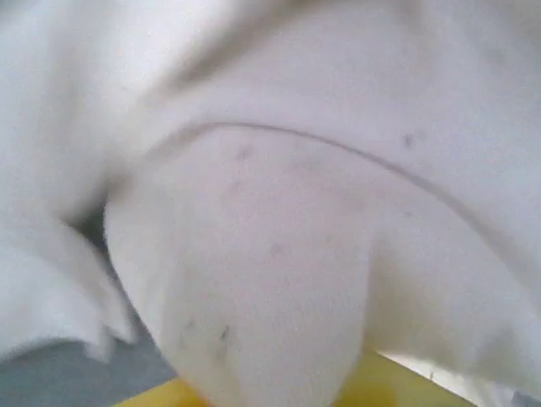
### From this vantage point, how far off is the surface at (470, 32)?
0.27 m

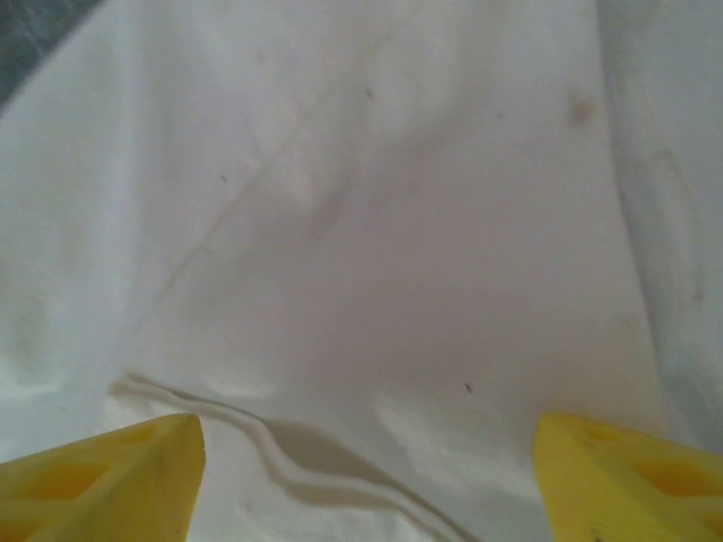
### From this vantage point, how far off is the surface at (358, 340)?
0.12 m

